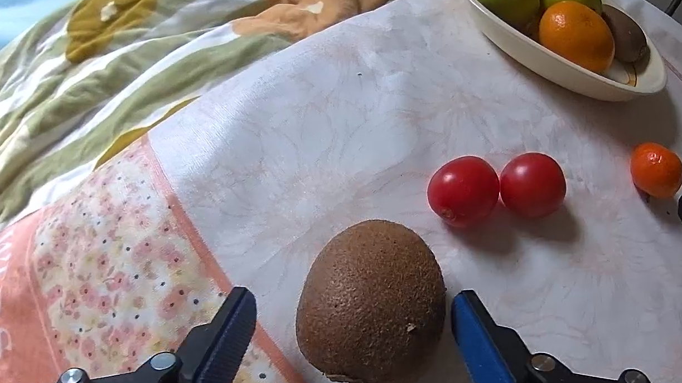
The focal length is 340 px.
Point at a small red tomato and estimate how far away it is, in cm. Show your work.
Pixel: (463, 190)
Edges: (441, 167), (488, 215)
Apparent size = sqrt((488 - 441)^2 + (215 - 167)^2) = 67 px
Real size ≈ 2.9 cm
Distance from the camera = focal length * real size / apparent size = 340 * 2.9 / 67 = 14.7 cm
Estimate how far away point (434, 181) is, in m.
0.143
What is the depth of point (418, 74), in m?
0.198
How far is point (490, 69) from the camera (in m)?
0.204
